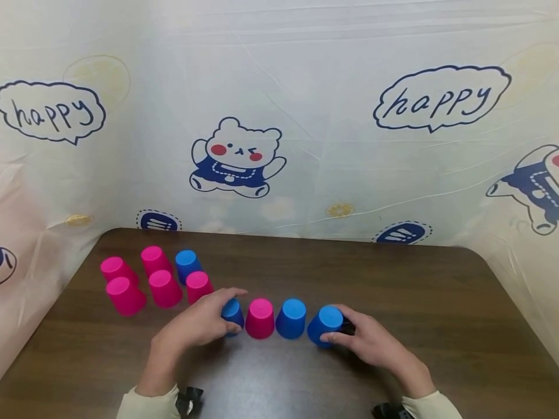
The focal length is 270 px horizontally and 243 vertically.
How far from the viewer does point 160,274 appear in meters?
0.530

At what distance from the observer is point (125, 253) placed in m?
0.642

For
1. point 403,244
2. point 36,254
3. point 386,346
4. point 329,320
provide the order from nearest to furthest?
point 386,346 → point 329,320 → point 36,254 → point 403,244

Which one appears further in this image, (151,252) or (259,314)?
(151,252)

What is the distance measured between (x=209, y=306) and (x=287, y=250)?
0.345m

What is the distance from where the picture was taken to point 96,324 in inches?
20.83

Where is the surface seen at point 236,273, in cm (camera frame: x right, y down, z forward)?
(-10.4, 17.2, 65.2)

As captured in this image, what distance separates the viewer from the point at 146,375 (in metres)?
0.353

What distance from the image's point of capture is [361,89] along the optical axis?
0.422 m

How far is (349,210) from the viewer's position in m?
0.650

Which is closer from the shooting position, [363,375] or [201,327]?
[201,327]

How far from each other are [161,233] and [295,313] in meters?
0.452

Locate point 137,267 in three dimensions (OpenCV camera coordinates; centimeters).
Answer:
(-33.5, 15.3, 62.0)

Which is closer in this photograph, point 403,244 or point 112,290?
point 112,290

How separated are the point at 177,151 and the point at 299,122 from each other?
0.247 meters

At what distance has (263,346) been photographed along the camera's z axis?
523 millimetres

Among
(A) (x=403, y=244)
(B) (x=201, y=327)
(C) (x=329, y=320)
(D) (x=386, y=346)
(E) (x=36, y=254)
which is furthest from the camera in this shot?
(A) (x=403, y=244)

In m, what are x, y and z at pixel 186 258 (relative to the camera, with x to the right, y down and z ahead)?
(-0.201, 0.117, 0.576)

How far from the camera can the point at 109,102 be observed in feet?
1.387

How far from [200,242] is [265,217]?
0.650ft

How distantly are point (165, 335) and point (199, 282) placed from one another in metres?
0.158

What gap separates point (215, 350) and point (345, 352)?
24.7 centimetres

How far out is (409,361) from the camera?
1.406 ft
